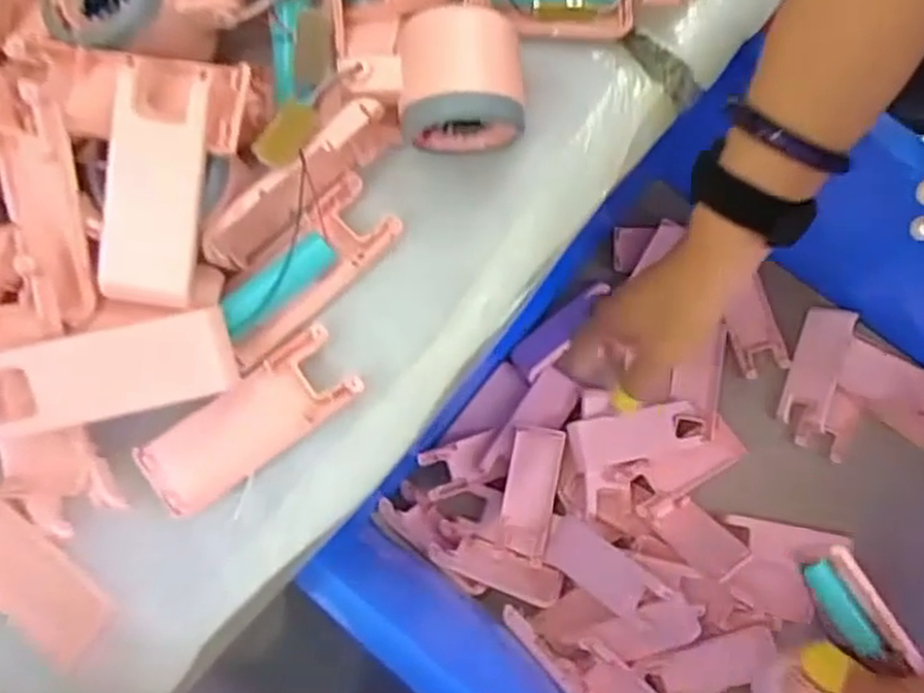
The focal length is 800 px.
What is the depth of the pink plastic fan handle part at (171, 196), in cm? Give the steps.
Opposite edges: (185, 61), (147, 305)
Real size ≈ 10.9 cm
Apparent size = sqrt((185 - 147)^2 + (305 - 61)^2) = 247 px
Distance from the camera = focal length * real size / apparent size = 800 * 10.9 / 247 = 35.3 cm
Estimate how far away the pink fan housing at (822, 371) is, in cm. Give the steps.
Opposite edges: (823, 308), (787, 424)
Real size ≈ 9.8 cm
Apparent size = sqrt((823 - 787)^2 + (424 - 308)^2) = 121 px
Distance from the camera = focal length * real size / apparent size = 800 * 9.8 / 121 = 64.8 cm
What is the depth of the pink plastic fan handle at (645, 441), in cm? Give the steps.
Opposite edges: (570, 449), (704, 421)
Real size ≈ 10.8 cm
Apparent size = sqrt((704 - 570)^2 + (449 - 421)^2) = 137 px
Distance from the camera = focal length * real size / apparent size = 800 * 10.8 / 137 = 63.1 cm
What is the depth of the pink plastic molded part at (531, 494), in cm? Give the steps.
Opposite edges: (542, 428), (519, 554)
Real size ≈ 10.1 cm
Apparent size = sqrt((542 - 519)^2 + (554 - 428)^2) = 128 px
Distance from the camera = focal length * real size / apparent size = 800 * 10.1 / 128 = 63.1 cm
